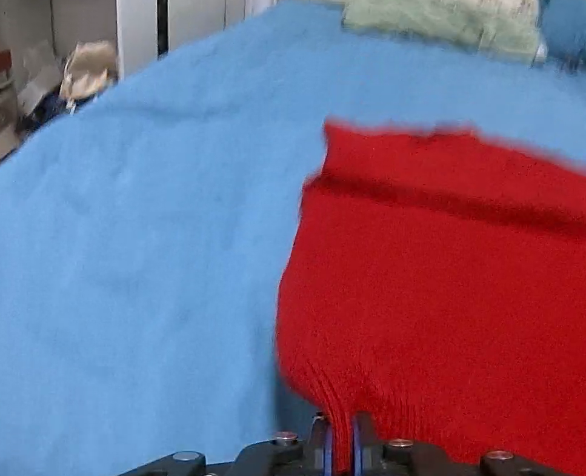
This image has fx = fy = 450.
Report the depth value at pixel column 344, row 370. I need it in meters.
0.231 meters
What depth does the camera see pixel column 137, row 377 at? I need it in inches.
9.5 inches
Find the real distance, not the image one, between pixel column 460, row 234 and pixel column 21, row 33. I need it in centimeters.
125.4 centimeters
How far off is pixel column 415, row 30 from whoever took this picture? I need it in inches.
48.8 inches
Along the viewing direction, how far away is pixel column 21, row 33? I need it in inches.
38.9 inches
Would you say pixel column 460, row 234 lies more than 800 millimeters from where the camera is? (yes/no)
no
